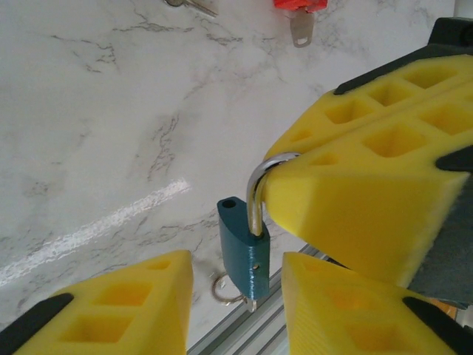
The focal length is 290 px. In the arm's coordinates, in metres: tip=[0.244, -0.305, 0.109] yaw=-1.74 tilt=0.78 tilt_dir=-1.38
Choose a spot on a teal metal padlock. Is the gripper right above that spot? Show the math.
Teal metal padlock: pixel (242, 251)
Spot straight below the gripper: (238, 266)
Offset right in the picture ≈ -0.005 m
Offset up in the picture ≈ 0.010 m
Picture right, in the arm's axes = (cos(yaw), sin(yaw)) = (cos(-1.74), sin(-1.74)) = (-0.168, -0.986)
Picture up, in the arm's axes = (-sin(yaw), cos(yaw)) = (0.986, -0.168)
Move = offset right × picture right + offset up × picture up = -0.005 × (-0.168, -0.986) + 0.010 × (0.986, -0.168) = (0.011, 0.003) m
Goal = tip + move = (0.244, -0.305) + (0.011, 0.003) = (0.255, -0.302) m
Length of the move = √(0.011² + 0.003²) = 0.011 m
Lined up (within 0.02 m)? 0.011 < 0.02, so yes
